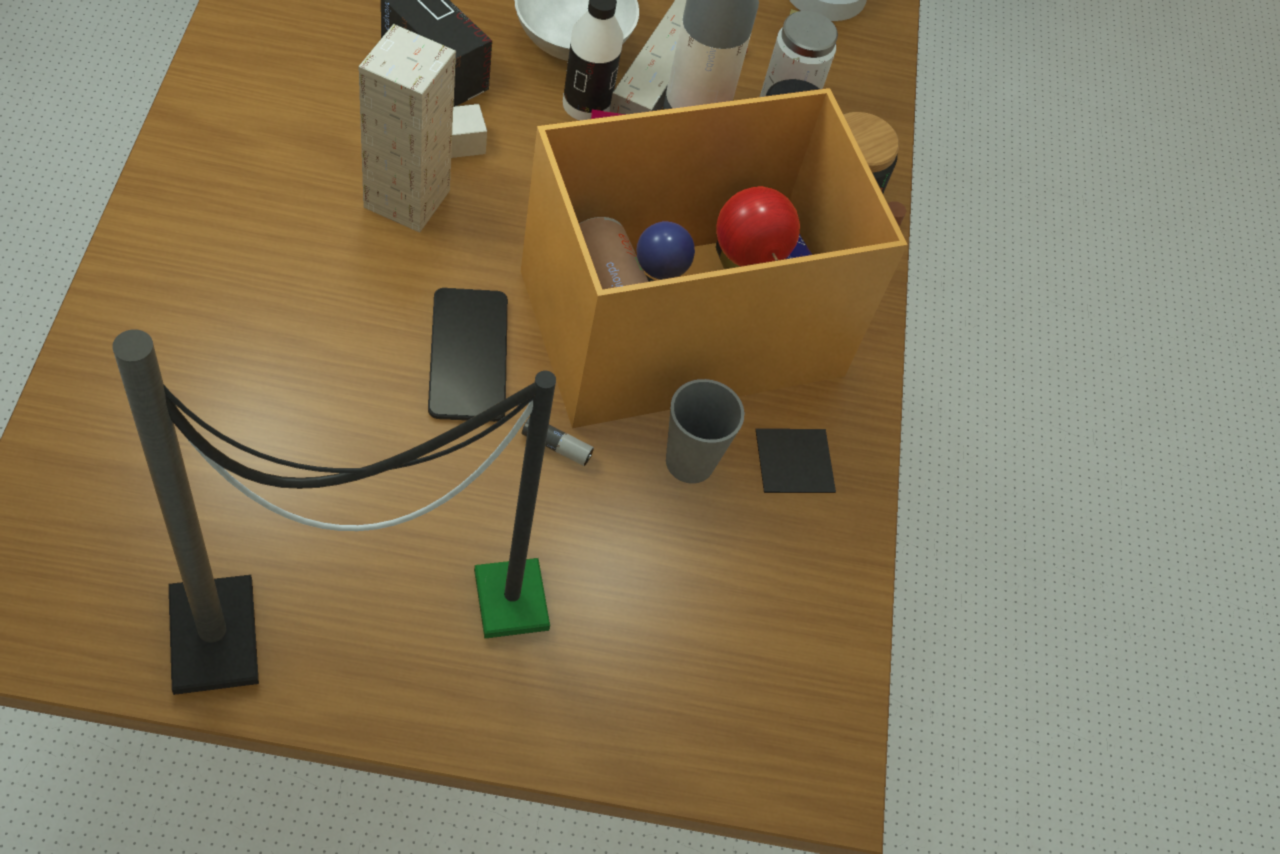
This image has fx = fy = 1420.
For a 0.047 metres opening, is the tile at [795, 461] narrow enough? -> No.
Any idea how far the battery at [565, 445] is from the jar at [802, 50] in m? -> Straight-line distance, the battery at [565, 445] to the jar at [802, 50]: 0.54 metres.
